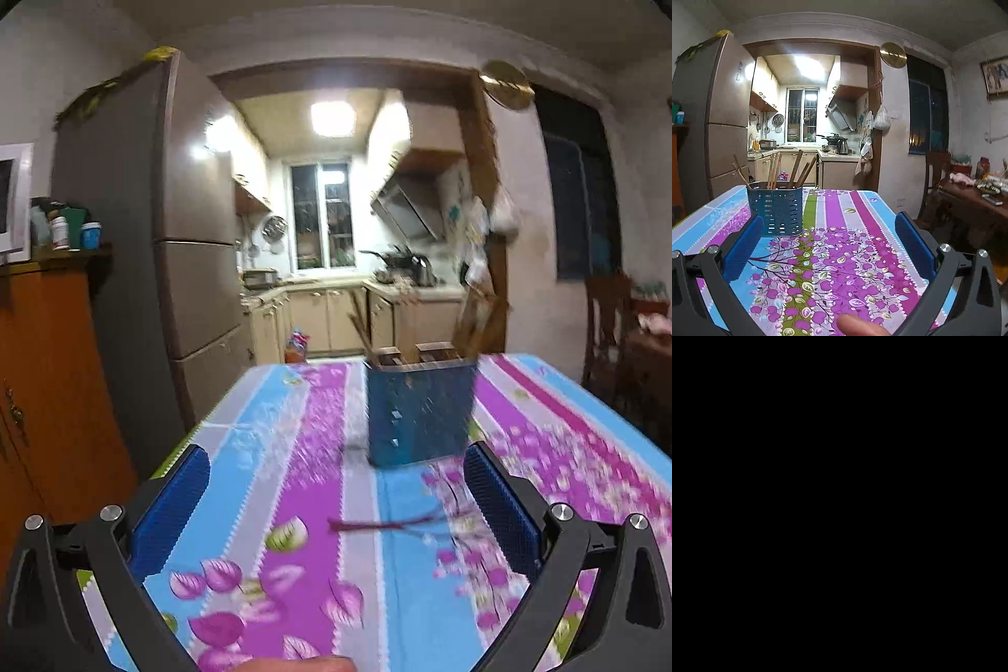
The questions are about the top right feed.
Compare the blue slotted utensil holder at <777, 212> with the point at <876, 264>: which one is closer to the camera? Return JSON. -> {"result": "point at <876, 264>"}
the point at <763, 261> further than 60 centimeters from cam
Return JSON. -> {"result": false}
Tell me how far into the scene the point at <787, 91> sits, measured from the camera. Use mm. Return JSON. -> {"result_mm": 3327}
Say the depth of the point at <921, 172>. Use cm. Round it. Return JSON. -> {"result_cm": 176}
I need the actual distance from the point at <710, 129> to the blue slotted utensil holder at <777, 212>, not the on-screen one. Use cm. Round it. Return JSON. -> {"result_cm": 80}
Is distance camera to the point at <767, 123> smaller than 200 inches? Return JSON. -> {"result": true}
